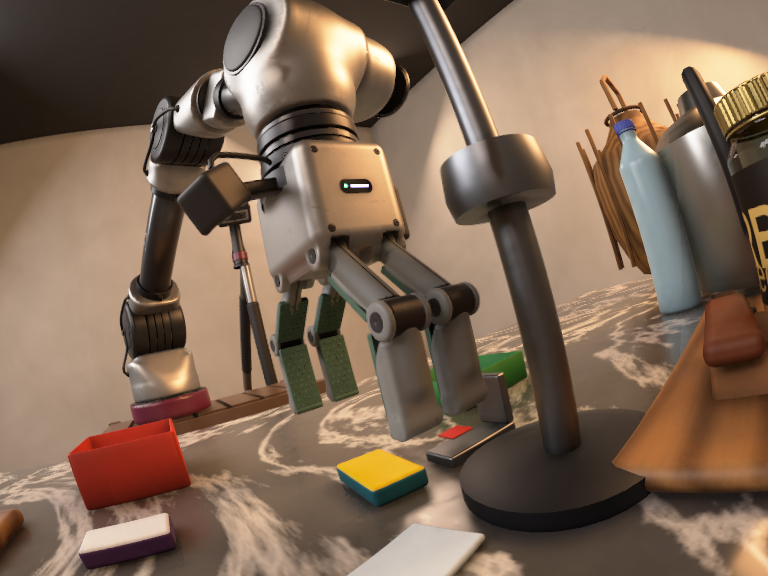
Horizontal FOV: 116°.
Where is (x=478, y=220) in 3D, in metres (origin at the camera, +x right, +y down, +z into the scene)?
(0.048, -0.035, 0.189)

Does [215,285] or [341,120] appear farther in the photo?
[215,285]

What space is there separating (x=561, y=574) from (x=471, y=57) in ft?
8.324

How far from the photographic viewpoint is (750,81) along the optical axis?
12.5 centimetres

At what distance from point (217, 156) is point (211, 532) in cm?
20.9

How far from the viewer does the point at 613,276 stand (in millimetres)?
1627

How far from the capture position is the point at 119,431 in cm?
30.7

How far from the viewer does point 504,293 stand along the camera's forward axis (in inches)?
86.97

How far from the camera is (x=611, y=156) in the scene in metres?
0.789

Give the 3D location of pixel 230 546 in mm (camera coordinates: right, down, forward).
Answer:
(-81, 136, 156)

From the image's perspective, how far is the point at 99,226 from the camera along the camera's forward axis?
173.7 cm

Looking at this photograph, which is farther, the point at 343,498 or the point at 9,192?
the point at 9,192

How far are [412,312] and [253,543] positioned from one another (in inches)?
5.80

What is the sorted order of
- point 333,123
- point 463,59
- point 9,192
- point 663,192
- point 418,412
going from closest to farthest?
point 418,412 → point 463,59 → point 333,123 → point 663,192 → point 9,192

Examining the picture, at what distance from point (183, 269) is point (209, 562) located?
2.149 m

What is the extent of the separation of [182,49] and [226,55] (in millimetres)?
1922

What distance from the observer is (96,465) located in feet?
0.719

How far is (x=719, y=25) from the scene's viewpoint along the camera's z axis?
884 millimetres

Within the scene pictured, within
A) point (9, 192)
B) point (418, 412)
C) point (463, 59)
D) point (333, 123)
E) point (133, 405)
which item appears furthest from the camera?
point (9, 192)

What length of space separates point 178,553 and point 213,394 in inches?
79.97

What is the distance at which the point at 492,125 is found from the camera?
0.171 meters

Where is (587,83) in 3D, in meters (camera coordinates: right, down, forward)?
(1.013, -1.018, 1.514)
